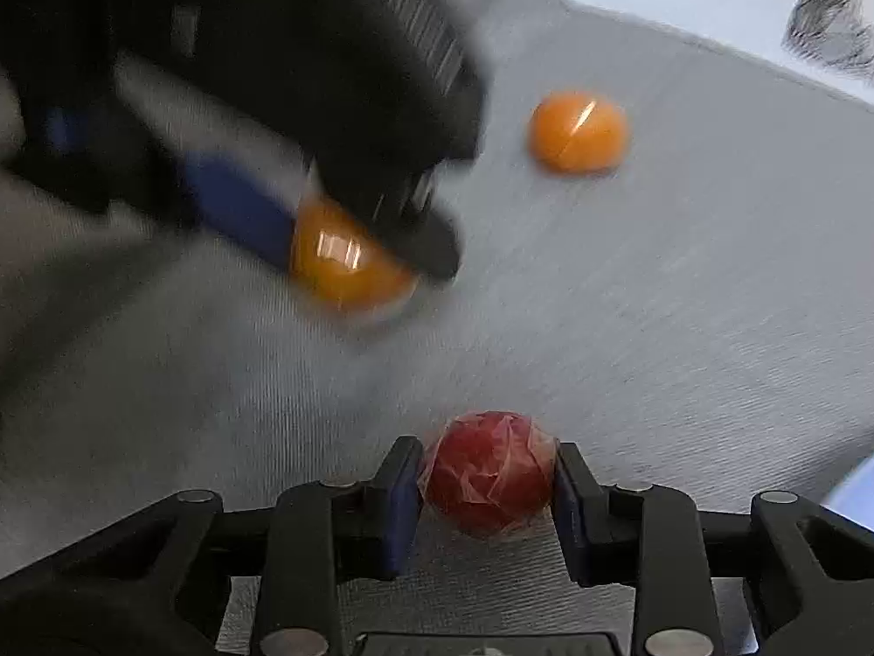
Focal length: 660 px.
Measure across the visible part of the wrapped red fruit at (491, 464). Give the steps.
Physical size: about 2.7 cm
Edges: (475, 533), (505, 412)
Size in the image = sqrt((505 - 475)^2 + (533 - 412)^2) = 125 px
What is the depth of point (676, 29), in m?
0.362
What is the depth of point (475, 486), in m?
0.126
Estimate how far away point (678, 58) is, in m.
0.341
